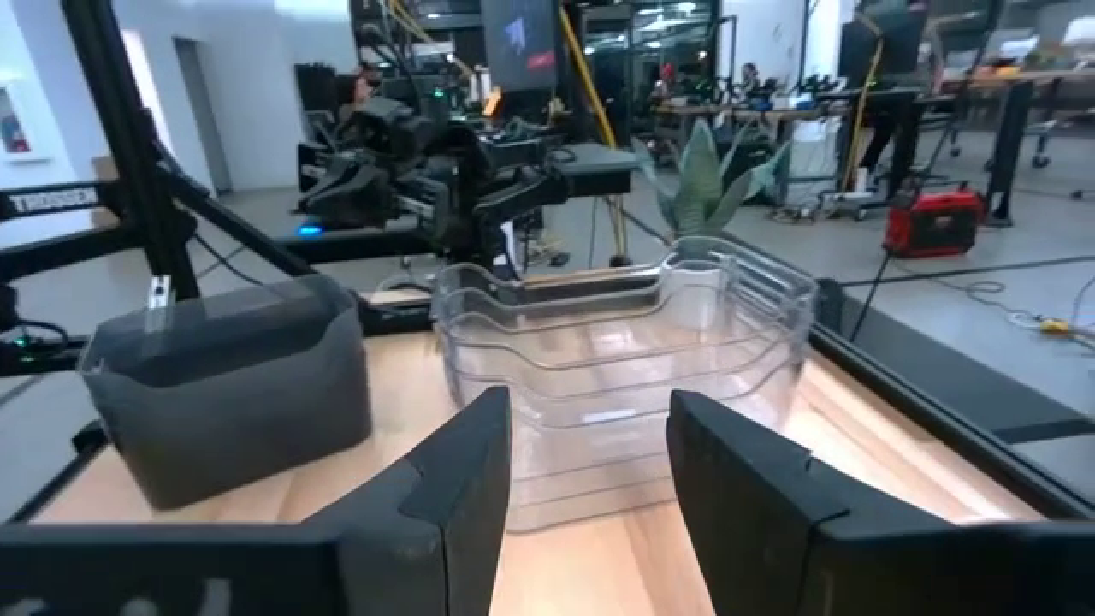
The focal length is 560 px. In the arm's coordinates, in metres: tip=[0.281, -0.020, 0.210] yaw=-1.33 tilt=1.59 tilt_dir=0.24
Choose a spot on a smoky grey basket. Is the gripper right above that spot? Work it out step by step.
Smoky grey basket: at (231, 385)
Going straight down, the gripper lands: below the picture
Gap right in the picture ≈ -0.254 m
Gap up in the picture ≈ 0.275 m
Picture right, in the arm's axes = (cos(yaw), sin(yaw)) = (cos(-1.33), sin(-1.33)) = (0.238, -0.971)
Picture up, in the arm's axes = (-sin(yaw), cos(yaw)) = (0.971, 0.238)
Move = gap right × picture right + gap up × picture up = -0.254 × (0.238, -0.971) + 0.275 × (0.971, 0.238) = (0.207, 0.312) m
New position = tip + move = (0.281, -0.020) + (0.207, 0.312) = (0.488, 0.292) m
Distance to move = √(0.207² + 0.312²) = 0.374 m
Lined up (within 0.02 m)? 0.374 ≥ 0.02, so no
